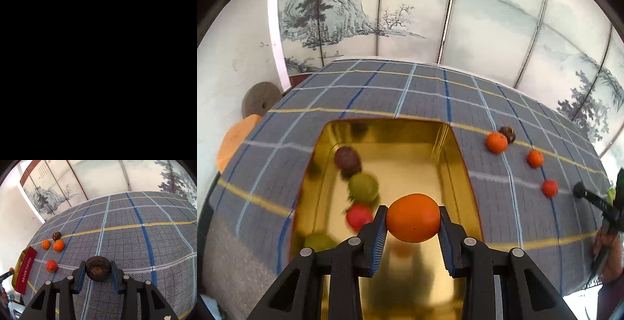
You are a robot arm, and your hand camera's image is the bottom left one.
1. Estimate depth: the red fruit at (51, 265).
14.9 centimetres
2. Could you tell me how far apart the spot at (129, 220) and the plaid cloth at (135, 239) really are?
7.2 centimetres
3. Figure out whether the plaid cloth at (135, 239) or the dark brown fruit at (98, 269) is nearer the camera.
the dark brown fruit
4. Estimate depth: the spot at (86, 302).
9.6 centimetres
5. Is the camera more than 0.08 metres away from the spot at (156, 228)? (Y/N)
Y
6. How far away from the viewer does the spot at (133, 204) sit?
23.5 centimetres
